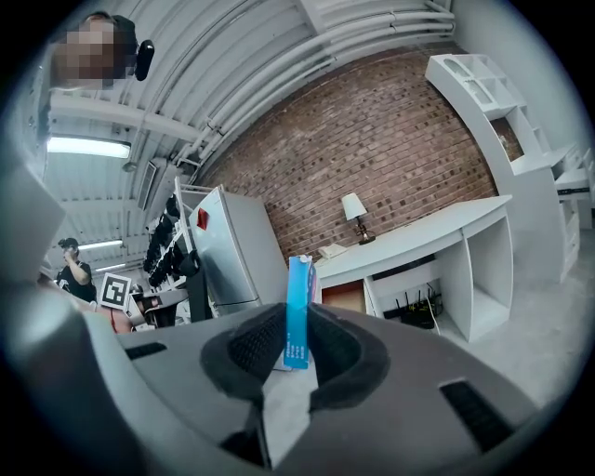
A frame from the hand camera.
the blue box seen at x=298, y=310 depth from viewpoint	106 mm
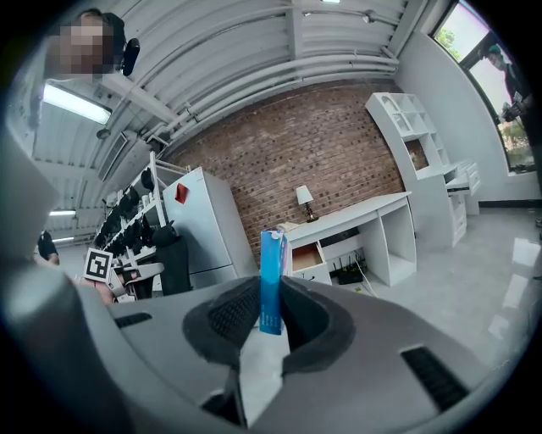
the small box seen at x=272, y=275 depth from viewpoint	107 mm
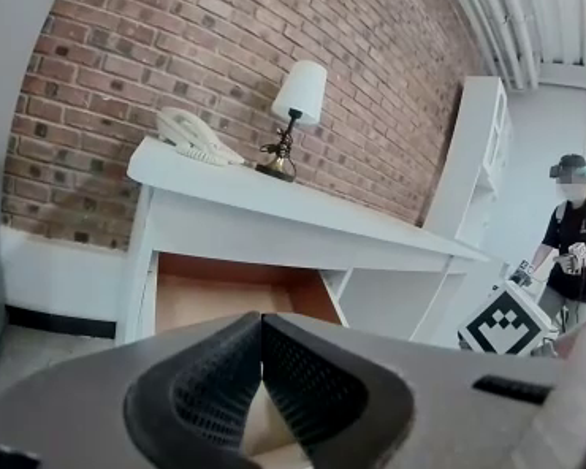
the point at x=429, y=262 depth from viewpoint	605 mm
